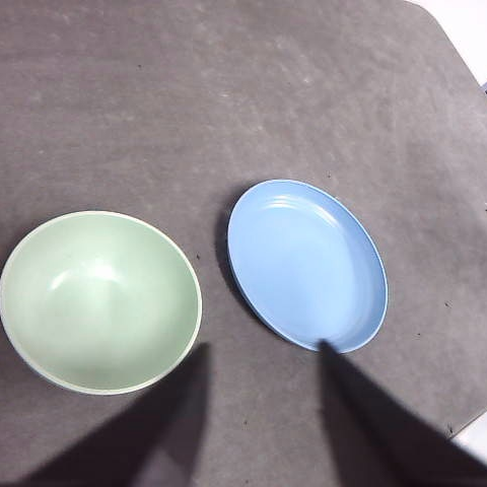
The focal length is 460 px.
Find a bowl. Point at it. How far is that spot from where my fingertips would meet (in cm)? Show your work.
Where the fingertips would meet: pixel (269, 354), depth ≈ 12.3 cm
Bowl: pixel (100, 293), depth ≈ 37.1 cm
Forward = object depth - fingertip depth = 37.1 - 12.3 = 24.8 cm
Right of the fingertips ≈ -13.3 cm
Down from the fingertips ≈ 1.0 cm
Total distance = √(forward² + right² + down²) = √(24.8² + (-13.3)² + 1.0²) = 28.2 cm
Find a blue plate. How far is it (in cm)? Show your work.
Position in the image: (305, 263)
Edge pixels: (250, 188), (362, 345)
Apparent size = √((362 - 250)² + (345 - 188)²) = 193 px
Actual size ≈ 19.7 cm
Distance from the camera = focal length × actual size / apparent size = 460 × 19.7 / 193 = 47.0 cm
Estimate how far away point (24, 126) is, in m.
0.414
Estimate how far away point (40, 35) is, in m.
0.471
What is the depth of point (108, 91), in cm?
48.1
